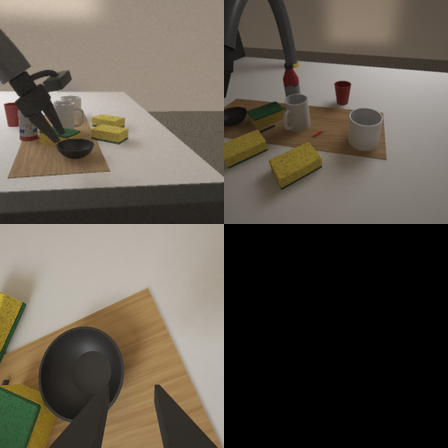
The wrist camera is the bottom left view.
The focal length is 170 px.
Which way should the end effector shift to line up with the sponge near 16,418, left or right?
Left

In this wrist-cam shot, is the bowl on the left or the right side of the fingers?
Left

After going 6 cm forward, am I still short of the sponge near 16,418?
No

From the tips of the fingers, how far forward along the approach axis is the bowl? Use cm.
8.2 cm

